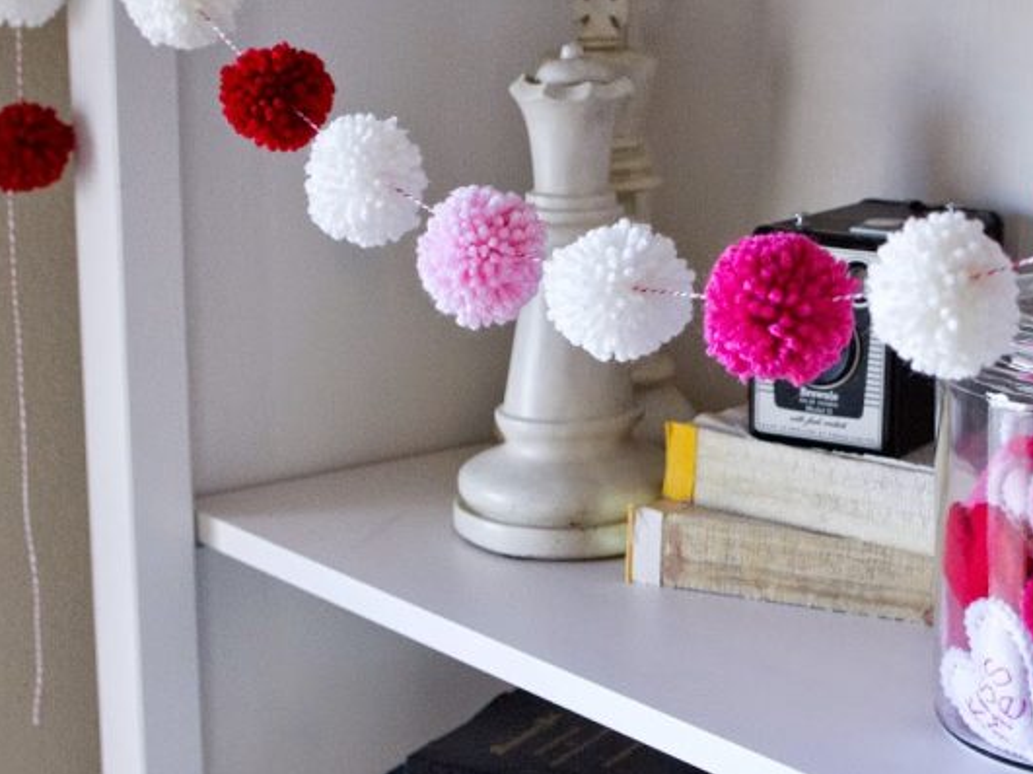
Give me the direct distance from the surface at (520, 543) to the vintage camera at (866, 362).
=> about 0.21 m
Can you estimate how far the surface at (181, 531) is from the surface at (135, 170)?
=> about 0.19 m
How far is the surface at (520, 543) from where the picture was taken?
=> about 1.48 m
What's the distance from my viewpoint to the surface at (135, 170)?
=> about 1.48 m
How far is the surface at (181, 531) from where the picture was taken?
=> about 1.54 m
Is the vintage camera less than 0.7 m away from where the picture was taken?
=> no
